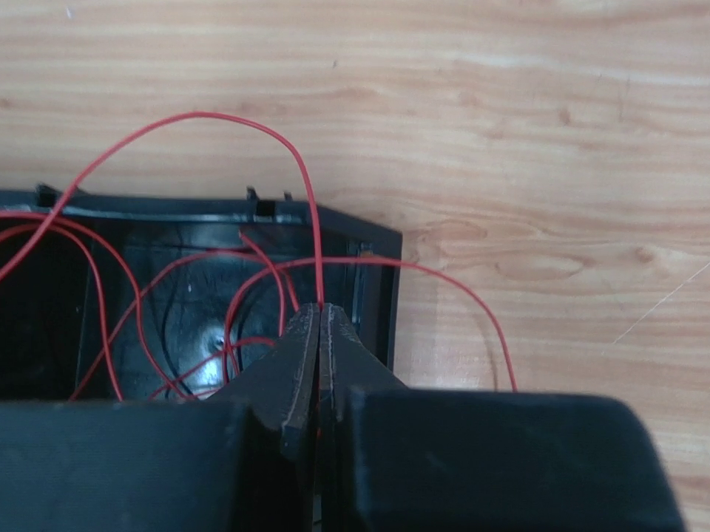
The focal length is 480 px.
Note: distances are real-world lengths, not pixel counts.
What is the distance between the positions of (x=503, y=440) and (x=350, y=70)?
0.868 ft

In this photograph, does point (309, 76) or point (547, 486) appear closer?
point (547, 486)

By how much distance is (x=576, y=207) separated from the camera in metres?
0.259

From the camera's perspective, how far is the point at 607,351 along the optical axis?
0.252 metres

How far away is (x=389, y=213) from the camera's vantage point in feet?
0.850

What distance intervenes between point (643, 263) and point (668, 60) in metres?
0.112

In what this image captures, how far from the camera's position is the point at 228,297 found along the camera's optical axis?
25.0 centimetres

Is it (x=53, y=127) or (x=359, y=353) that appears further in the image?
(x=53, y=127)

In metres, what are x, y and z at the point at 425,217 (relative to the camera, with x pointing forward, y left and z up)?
(0.259, -0.037, 0.026)

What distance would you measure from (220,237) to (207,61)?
4.17 inches

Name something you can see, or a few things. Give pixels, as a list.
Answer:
- red cable (316, 244)

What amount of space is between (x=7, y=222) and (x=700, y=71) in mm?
347

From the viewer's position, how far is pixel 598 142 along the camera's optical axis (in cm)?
26.3

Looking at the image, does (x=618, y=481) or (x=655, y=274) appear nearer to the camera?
(x=618, y=481)

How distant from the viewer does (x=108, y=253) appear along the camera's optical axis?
0.252 m

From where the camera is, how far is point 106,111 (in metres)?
0.265

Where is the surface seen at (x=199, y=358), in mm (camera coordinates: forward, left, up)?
(247, 83, -49)

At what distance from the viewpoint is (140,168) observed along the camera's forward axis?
262 millimetres
